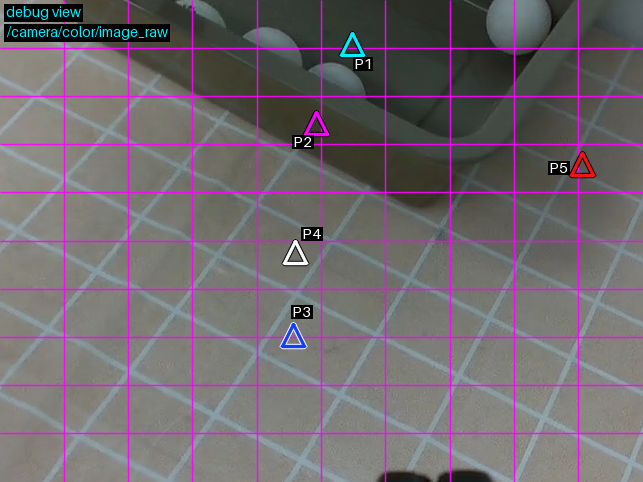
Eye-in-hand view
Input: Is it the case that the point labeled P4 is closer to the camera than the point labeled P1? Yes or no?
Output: Yes
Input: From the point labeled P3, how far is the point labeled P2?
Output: 11 centimeters
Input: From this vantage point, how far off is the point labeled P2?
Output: 51 centimeters
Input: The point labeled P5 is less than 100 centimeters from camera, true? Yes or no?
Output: Yes
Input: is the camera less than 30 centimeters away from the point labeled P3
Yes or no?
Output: No
